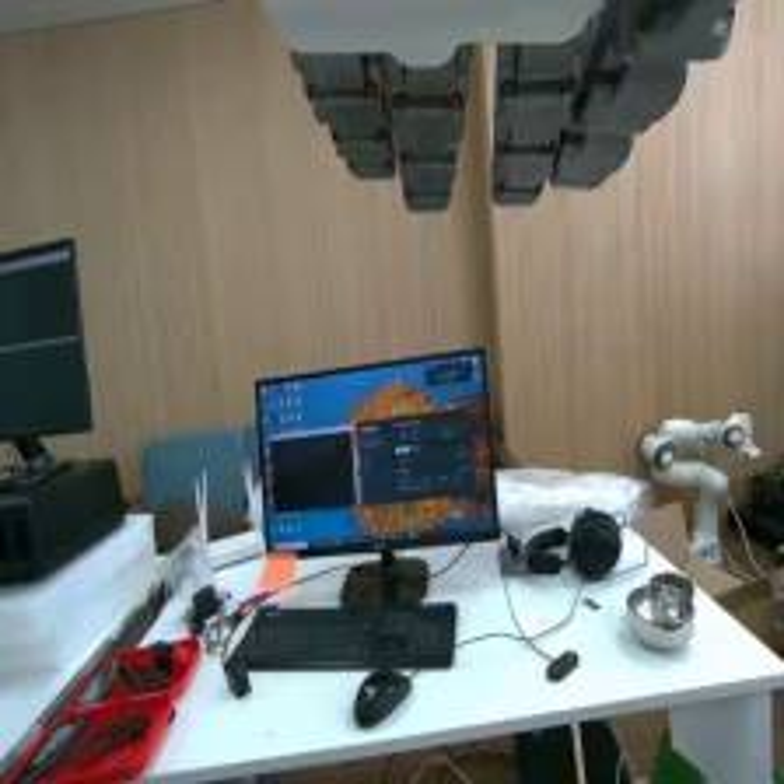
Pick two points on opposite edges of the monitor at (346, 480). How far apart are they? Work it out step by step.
Actual span ≈ 53.7 cm
Edges: (262, 488), (493, 468)
Apparent span = √((493 - 262)² + (488 - 468)²) = 232 px
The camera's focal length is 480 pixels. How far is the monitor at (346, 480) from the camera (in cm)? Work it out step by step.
Depth = focal length · actual span / apparent span = 480 · 53.7 / 232 = 111.1 cm
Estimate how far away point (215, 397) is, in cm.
278.4
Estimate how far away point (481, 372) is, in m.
1.072
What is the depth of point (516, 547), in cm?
115.0
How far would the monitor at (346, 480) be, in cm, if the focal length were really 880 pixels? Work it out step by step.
Depth = focal length · actual span / apparent span = 880 · 53.7 / 232 = 203.7 cm
